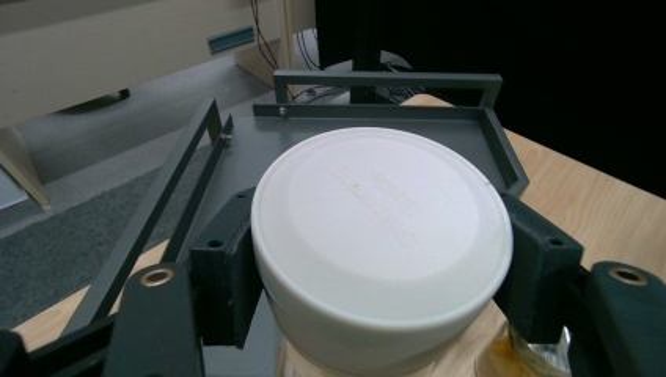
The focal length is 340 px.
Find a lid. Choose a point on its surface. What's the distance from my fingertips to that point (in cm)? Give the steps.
Where the fingertips would meet: pixel (361, 211), depth ≈ 11.4 cm
Lid: pixel (382, 237), depth ≈ 6.8 cm
Forward = object depth − fingertip depth = 6.8 − 11.4 = -4.6 cm
Right of the fingertips ≈ 0.0 cm
Down from the fingertips ≈ 0.2 cm
Distance = √(forward² + right² + down²) = √((-4.6)² + 0.0² + 0.2²) = 4.6 cm
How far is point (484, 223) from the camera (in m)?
0.073
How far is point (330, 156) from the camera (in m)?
0.084
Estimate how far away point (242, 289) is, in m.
0.076
